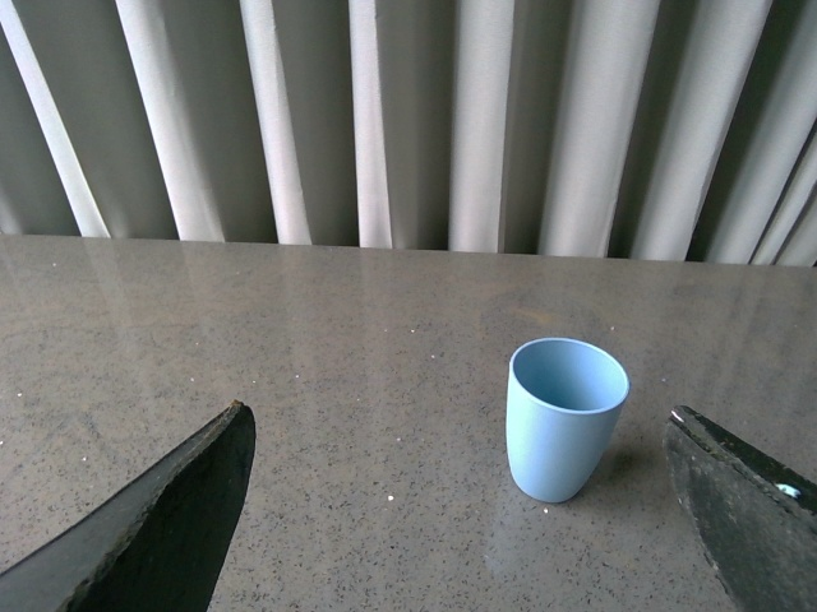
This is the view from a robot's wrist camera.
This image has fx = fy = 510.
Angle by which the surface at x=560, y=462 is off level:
81°
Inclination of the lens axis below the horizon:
31°
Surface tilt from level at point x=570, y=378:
84°
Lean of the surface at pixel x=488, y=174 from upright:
9°
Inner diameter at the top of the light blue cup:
73 mm
